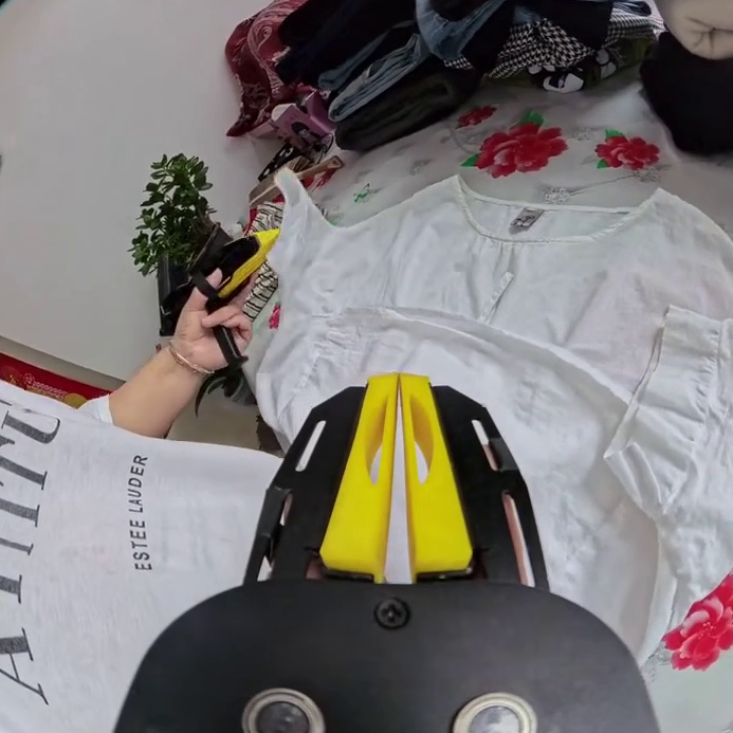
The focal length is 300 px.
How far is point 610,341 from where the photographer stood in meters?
0.164

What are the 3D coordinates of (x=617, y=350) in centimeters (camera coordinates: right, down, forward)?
(17.0, -1.4, 15.9)

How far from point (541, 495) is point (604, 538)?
51mm

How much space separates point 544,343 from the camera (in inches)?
7.79

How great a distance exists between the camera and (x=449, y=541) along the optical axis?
58mm

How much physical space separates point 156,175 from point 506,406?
942 mm

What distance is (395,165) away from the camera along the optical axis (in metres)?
0.472

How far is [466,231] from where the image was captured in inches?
11.84

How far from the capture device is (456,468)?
0.247 ft

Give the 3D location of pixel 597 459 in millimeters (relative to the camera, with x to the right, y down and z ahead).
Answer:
(145, 57, 146)

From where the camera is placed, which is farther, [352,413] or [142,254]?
[142,254]

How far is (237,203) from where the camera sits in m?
1.022

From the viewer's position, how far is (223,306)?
33.3cm

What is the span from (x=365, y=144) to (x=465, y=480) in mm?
701

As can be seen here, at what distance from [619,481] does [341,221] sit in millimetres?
550

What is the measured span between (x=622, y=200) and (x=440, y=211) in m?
0.212

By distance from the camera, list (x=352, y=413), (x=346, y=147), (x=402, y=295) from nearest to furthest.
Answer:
(x=352, y=413) → (x=402, y=295) → (x=346, y=147)

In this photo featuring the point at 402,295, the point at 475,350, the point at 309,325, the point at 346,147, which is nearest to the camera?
the point at 475,350

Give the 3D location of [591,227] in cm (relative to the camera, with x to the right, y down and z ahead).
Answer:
(19.8, -12.8, 20.3)

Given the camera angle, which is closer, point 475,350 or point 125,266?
point 475,350

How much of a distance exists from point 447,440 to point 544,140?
40.7cm

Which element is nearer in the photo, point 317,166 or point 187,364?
point 187,364

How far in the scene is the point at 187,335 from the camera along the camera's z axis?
1.068 ft
